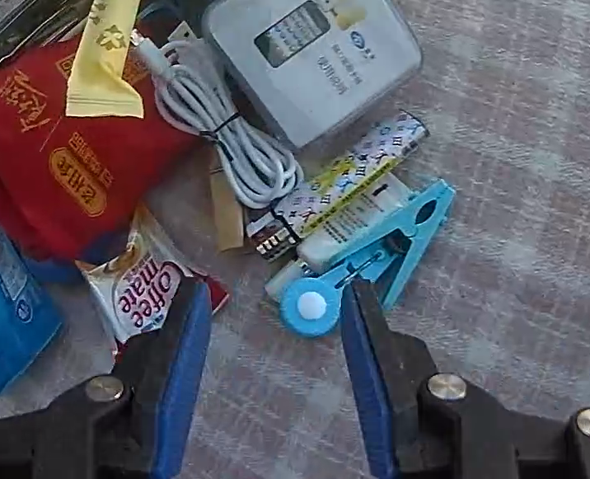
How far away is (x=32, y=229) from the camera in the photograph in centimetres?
20.4

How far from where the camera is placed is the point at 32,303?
229mm

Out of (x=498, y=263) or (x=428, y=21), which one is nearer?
(x=498, y=263)

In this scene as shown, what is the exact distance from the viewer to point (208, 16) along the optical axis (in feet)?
0.560

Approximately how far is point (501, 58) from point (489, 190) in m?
0.059

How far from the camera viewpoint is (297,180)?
204 millimetres

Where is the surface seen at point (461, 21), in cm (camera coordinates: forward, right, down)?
(20.3, 7.6, -9.5)

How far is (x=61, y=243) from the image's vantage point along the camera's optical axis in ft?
0.666

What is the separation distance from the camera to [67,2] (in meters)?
0.233

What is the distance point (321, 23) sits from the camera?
0.176 meters

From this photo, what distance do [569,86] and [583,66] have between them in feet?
0.042

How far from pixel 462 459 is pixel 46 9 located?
0.275 meters

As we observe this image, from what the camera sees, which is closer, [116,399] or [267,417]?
[116,399]

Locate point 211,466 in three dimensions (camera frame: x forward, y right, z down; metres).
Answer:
(0.198, -0.034, 0.097)

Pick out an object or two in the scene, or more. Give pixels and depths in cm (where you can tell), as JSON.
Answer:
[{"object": "coffee creamer sachet", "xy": [140, 295], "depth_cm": 21.5}, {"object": "coiled white cable", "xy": [224, 123]}, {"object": "blue clip", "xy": [380, 246], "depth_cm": 18.6}, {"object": "grey case", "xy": [313, 39], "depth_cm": 17.8}]

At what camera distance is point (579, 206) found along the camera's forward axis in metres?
0.177

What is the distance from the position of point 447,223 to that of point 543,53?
87 mm

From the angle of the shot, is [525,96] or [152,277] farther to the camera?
[152,277]
